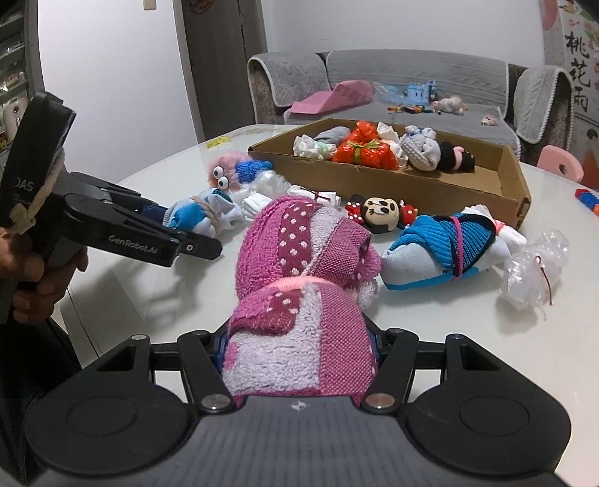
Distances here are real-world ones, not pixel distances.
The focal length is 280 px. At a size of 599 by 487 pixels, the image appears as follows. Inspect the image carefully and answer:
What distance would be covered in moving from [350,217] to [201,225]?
125mm

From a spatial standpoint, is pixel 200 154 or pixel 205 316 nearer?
pixel 205 316

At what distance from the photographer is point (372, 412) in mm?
54

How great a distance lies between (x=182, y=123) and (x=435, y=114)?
139.9cm

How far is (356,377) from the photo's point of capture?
0.252 feet

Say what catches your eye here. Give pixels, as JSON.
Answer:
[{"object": "clear plastic wad", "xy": [531, 270]}]

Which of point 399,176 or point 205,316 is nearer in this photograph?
point 205,316

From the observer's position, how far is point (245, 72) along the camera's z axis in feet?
6.14

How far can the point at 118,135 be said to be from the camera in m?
1.16

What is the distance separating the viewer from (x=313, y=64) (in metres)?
1.43

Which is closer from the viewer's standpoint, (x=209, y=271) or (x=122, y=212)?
(x=122, y=212)

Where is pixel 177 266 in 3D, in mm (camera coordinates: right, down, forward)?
(-110, 10, 240)

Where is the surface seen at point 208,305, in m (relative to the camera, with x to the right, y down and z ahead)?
(-0.066, 0.037, 0.197)

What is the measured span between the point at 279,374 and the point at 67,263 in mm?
198

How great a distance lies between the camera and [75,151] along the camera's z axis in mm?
990

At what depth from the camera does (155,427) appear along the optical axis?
0.142 feet

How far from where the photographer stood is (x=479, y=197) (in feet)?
0.65

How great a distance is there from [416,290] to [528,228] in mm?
179
